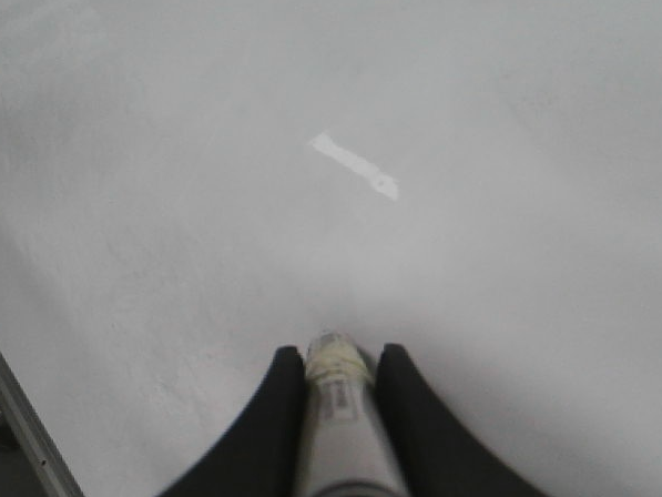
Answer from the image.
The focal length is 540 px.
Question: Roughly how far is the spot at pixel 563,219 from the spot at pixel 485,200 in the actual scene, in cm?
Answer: Around 2.5 centimeters, point to point.

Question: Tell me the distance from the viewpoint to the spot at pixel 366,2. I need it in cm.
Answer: 20.5 centimeters.

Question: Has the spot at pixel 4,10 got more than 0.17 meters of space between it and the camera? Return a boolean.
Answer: True

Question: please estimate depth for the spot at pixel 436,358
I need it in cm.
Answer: About 18.8 centimeters.

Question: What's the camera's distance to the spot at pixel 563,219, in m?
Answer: The spot at pixel 563,219 sits about 0.165 meters away.

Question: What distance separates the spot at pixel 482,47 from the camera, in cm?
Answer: About 18.0 centimeters from the camera.

